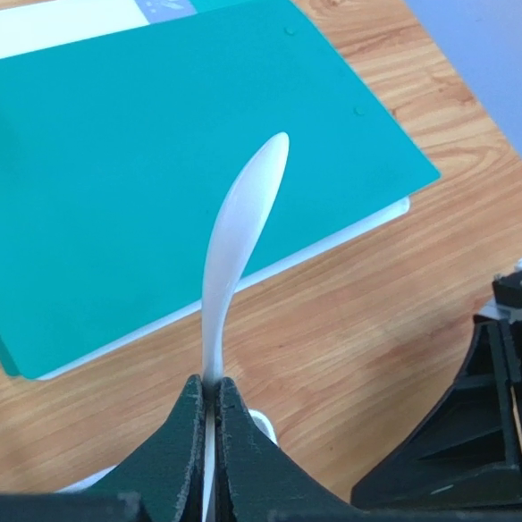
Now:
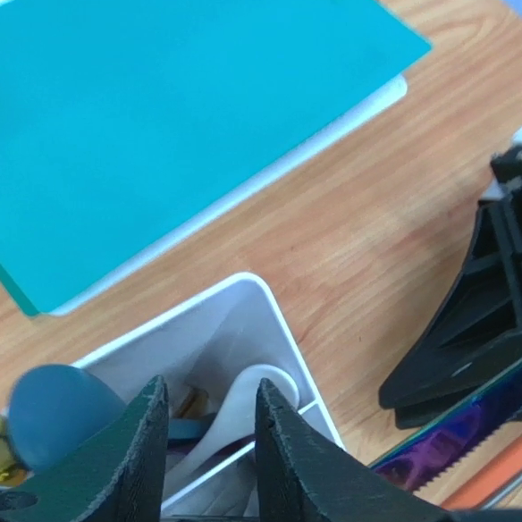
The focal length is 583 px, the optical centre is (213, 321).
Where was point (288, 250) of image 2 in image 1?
[275, 348]
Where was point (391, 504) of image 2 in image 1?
on the gripper
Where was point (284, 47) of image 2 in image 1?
[304, 149]
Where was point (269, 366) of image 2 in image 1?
hidden
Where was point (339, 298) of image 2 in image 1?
[317, 404]
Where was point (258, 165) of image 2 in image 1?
[262, 262]
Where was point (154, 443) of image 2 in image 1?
on the gripper
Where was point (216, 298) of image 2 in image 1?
hidden
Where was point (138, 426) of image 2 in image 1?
on the gripper
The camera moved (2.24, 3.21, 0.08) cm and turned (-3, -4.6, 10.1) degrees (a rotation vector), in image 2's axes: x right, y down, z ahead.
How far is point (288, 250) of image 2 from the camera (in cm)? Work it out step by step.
In image 1: (275, 348)
Lens distortion: small
Without the rotation = (275, 348) rotated by (3, 4.6, -10.1) degrees = (324, 302)
Shift in y = 302 - 250 = 52 px
Pixels from centre = 302 - 321 = -19 px
Depth = (focal length · move down - pixels from centre · move ahead) / shift = (583 · 3.21 - (-19) · 0.08) / 52 = (1871.43 - (-1.52)) / 52 = 1872.95 / 52 = 36.0 cm
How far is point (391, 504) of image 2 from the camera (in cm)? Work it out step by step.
In image 1: it moves with the camera, so can't triangulate
Estimated depth ≈ 7.4 cm
